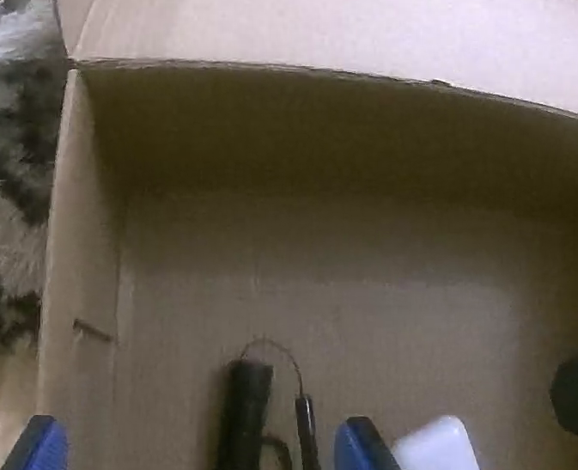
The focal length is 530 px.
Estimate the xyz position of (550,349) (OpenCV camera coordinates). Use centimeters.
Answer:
(14.8, 5.9, 26.4)

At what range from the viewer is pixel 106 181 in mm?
203

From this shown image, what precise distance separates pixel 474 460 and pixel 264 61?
0.196 metres

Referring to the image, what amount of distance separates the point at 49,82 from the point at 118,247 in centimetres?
8.3

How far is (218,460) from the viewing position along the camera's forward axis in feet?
0.695

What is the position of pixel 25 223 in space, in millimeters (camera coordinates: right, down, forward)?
(-111, -6, 205)

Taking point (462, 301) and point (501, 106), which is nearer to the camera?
point (501, 106)

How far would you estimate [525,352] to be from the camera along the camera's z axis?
261 mm

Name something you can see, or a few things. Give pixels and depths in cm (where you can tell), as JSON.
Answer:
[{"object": "white case", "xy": [443, 457], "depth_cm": 22.1}, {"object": "open cardboard box", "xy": [378, 234], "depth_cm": 26.5}, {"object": "cord", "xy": [308, 460]}]

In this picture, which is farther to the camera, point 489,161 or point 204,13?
point 489,161

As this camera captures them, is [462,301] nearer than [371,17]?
No

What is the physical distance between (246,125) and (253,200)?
0.066 metres

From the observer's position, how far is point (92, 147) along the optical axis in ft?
0.580

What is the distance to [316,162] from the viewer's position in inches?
9.17

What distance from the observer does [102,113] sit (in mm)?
180

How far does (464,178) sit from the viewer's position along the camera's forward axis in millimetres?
247

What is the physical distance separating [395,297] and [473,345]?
0.050 m

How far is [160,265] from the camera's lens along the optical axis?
0.796ft
